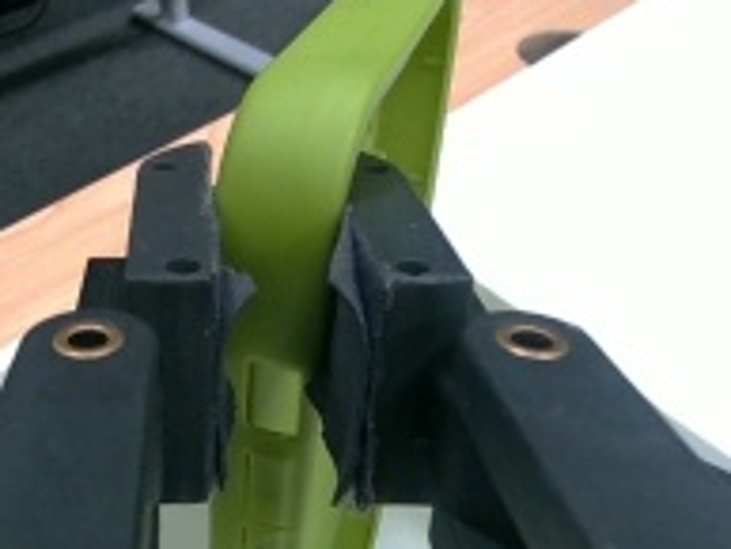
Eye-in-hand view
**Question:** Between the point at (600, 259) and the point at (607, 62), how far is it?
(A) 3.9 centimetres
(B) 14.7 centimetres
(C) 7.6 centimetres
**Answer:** (B) 14.7 centimetres

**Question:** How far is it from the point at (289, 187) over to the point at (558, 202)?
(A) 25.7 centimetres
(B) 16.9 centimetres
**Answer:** (A) 25.7 centimetres

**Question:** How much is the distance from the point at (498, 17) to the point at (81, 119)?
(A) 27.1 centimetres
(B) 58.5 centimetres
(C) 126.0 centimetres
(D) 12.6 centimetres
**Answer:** (C) 126.0 centimetres

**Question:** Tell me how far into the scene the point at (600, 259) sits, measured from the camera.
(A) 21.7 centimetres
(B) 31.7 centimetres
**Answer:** (B) 31.7 centimetres

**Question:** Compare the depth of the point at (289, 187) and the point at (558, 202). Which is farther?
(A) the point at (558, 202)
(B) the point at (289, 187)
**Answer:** (A) the point at (558, 202)

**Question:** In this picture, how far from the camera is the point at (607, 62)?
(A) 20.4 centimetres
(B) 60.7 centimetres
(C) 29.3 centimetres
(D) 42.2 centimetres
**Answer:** (D) 42.2 centimetres

